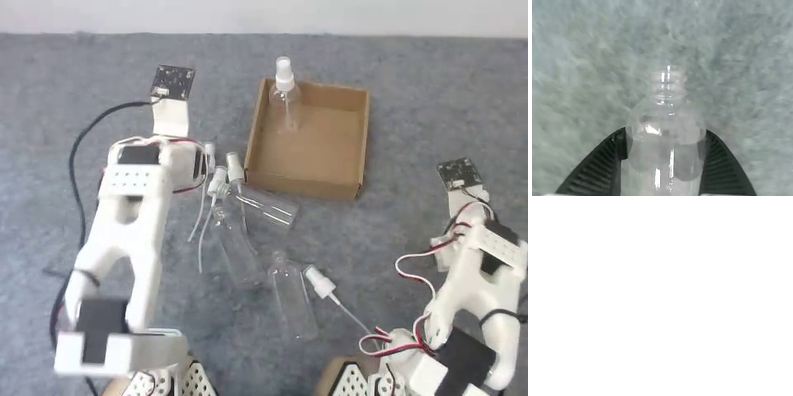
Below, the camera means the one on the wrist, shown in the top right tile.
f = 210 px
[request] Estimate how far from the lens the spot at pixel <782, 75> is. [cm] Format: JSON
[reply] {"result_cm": 14.4}
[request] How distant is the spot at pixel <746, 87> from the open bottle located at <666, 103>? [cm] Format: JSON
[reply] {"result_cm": 5.9}
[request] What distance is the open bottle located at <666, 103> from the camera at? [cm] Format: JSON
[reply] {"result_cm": 12.7}
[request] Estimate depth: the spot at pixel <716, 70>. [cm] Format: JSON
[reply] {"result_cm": 13.8}
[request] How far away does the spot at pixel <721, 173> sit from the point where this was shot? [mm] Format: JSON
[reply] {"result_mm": 93}
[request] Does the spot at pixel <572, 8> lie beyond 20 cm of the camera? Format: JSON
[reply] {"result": false}
